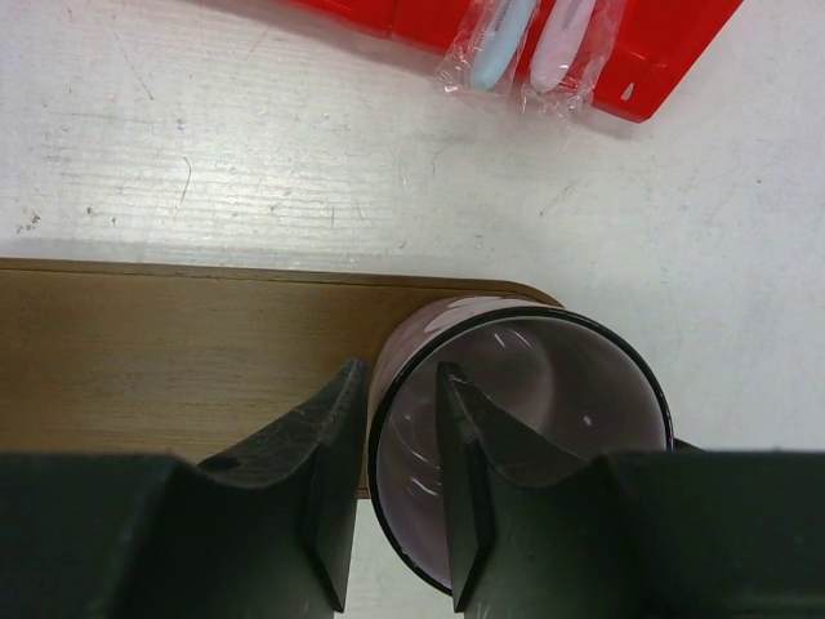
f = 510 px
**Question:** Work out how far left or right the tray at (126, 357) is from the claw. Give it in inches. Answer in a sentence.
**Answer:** To be in line with the tray at (126, 357), the fingertips should slide 4.5 inches left.

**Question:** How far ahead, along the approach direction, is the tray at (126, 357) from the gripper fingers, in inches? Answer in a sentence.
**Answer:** The approach depth from the fingertips to the tray at (126, 357) is about 1.5 inches.

